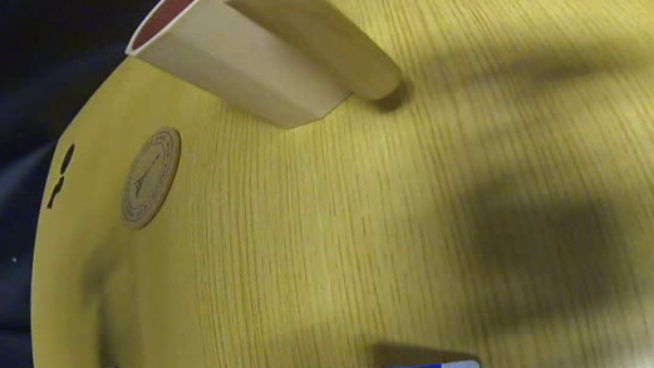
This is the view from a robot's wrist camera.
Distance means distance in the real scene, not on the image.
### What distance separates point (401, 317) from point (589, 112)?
4.3 inches

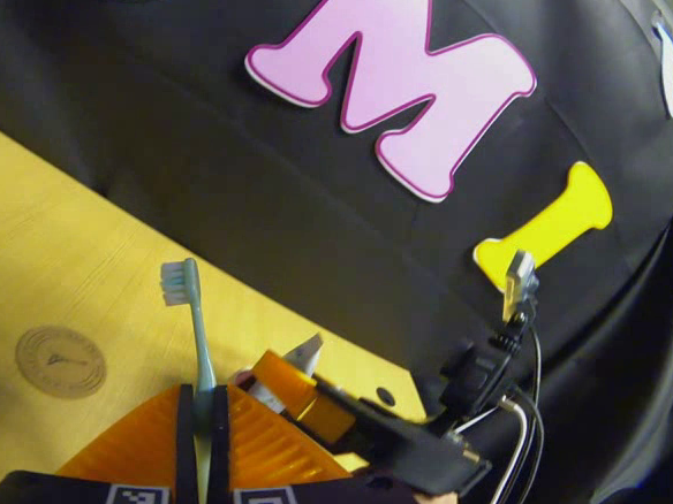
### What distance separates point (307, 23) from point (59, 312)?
19.5 inches

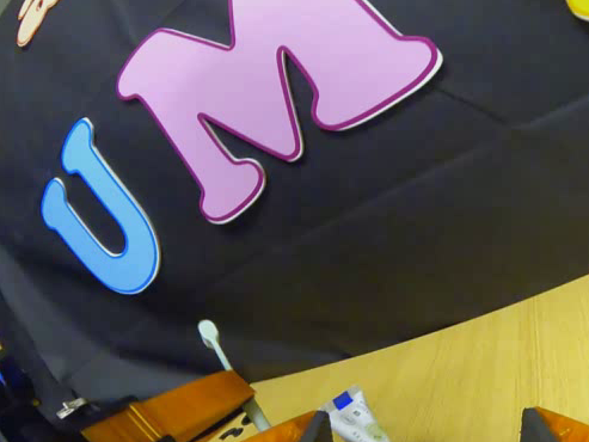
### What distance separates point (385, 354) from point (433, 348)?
4.4 inches

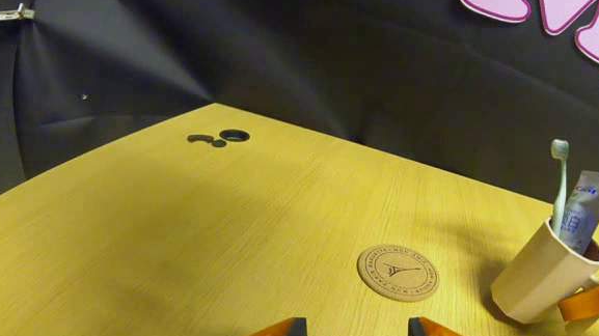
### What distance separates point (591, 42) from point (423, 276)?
19.9 inches

